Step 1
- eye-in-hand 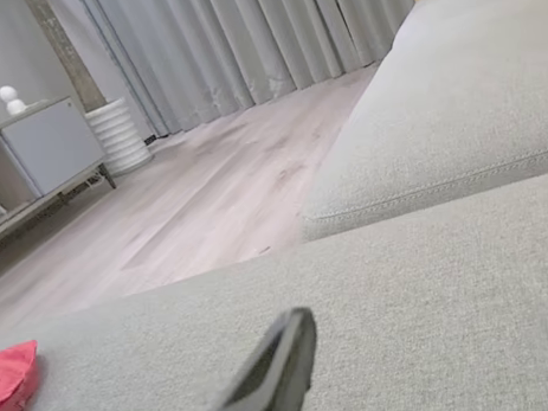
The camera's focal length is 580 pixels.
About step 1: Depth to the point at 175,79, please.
423.7 centimetres.
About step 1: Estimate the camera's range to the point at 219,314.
43.2 centimetres.
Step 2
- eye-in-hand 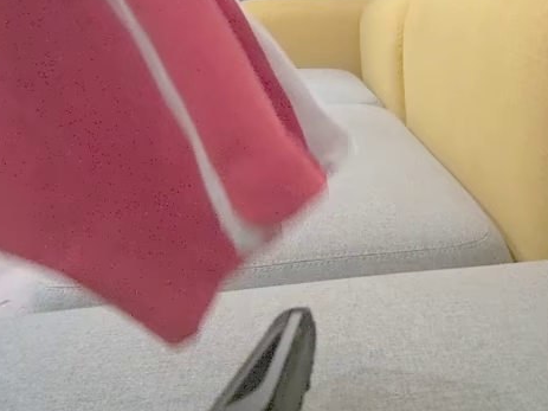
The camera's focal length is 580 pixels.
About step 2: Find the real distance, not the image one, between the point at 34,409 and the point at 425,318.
24.1 centimetres.
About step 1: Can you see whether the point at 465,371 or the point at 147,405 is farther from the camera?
The point at 147,405.
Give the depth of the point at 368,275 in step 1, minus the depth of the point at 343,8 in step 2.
-245.7 centimetres.
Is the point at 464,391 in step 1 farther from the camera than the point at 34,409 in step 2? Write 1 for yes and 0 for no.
0
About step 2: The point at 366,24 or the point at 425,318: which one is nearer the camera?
The point at 425,318.
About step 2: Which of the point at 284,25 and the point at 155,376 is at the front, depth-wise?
The point at 155,376.
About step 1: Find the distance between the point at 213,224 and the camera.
209.3 centimetres.
